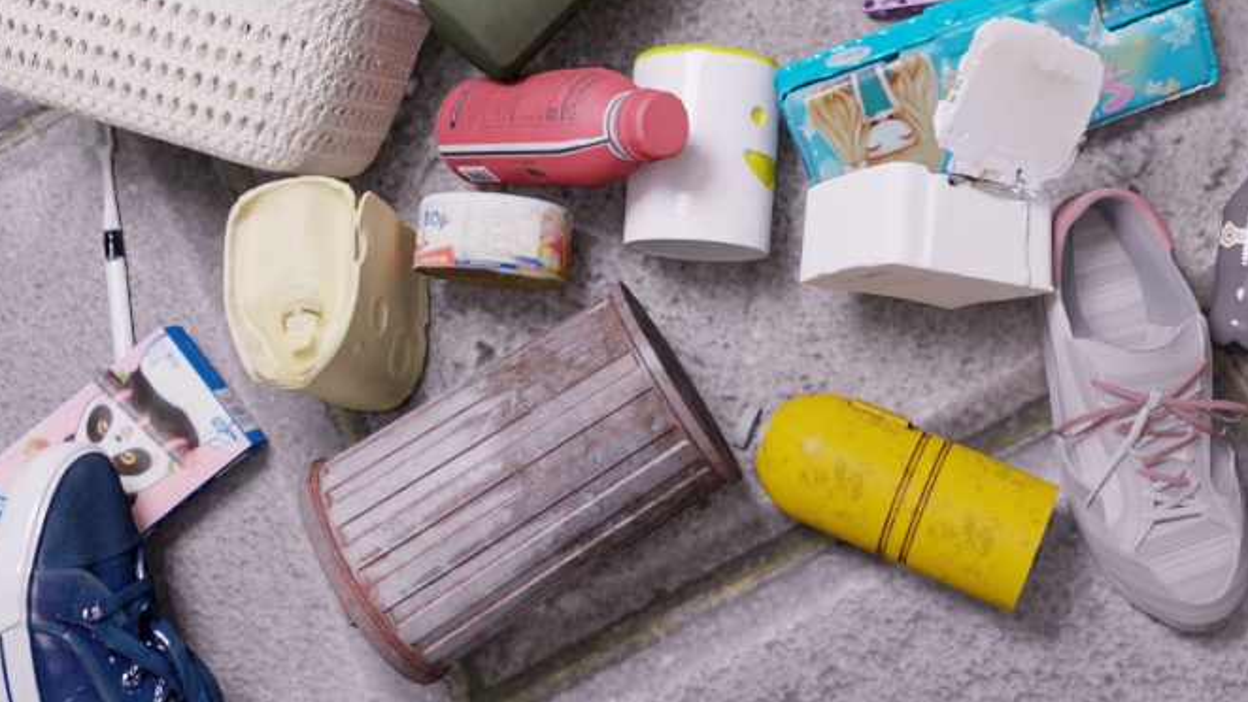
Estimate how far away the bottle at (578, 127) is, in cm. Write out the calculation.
Edge pixels: (435, 127), (688, 127)
Actual span ~ 13.6 cm
Span in pixels = 688 - 435 = 253 px
Focal length ~ 1730 px
Distance from the camera = focal length * actual span / span in pixels = 1730 * 13.6 / 253 = 93.0 cm
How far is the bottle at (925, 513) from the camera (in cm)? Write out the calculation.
Edge pixels: (760, 431), (1038, 552)
Actual span ~ 15.8 cm
Span in pixels = sqrt((1038 - 760)**2 + (552 - 431)**2) = 303 px
Distance from the camera = focal length * actual span / span in pixels = 1730 * 15.8 / 303 = 90.2 cm
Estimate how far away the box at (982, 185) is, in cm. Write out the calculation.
Edge pixels: (801, 281), (1101, 59)
Actual span ~ 18.8 cm
Span in pixels = sqrt((1101 - 801)**2 + (281 - 59)**2) = 373 px
Distance from the camera = focal length * actual span / span in pixels = 1730 * 18.8 / 373 = 87.2 cm
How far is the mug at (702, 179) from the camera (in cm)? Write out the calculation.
Edge pixels: (700, 44), (700, 261)
Actual span ~ 11.9 cm
Span in pixels = 261 - 44 = 217 px
Distance from the camera = focal length * actual span / span in pixels = 1730 * 11.9 / 217 = 94.9 cm
